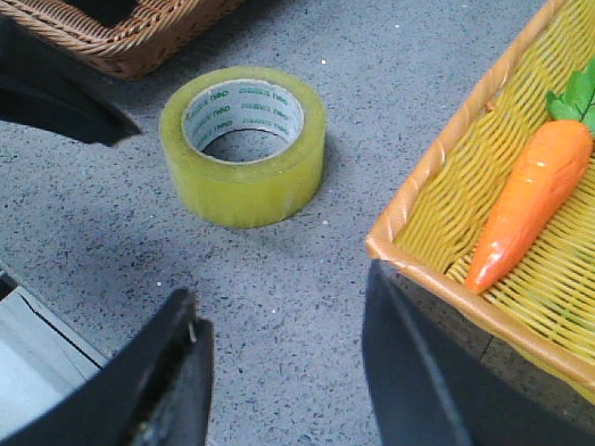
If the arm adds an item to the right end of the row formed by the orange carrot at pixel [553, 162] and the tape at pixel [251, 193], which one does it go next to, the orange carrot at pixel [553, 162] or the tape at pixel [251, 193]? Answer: The orange carrot.
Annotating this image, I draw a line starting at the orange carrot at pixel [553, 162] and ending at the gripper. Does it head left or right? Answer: Left.
